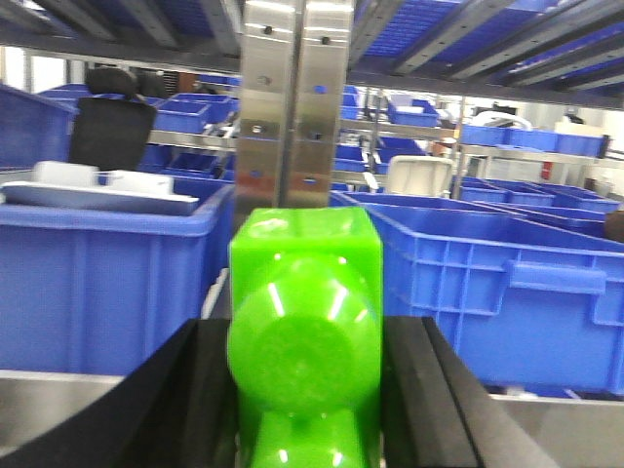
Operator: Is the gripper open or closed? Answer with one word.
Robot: Closed
Operator: In this picture, how far from the camera is pixel <89, 383>? Tell me briefly.
Robot: About 44.4 cm.
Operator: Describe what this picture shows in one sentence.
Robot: A bright green object is in front of dark gripper fingers, with blue bins holding various items on a metal rack behind it.
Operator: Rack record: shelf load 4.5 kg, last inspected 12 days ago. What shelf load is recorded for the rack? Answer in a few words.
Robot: 4.5 kg
Operator: Find the distance between the green block at <304, 293> and the camera. Tell me briefly.
Robot: Estimated at 8.7 cm.
Operator: Quick one: depth of pixel <398, 201>? Tell me briefly.
Robot: Around 110.0 cm.
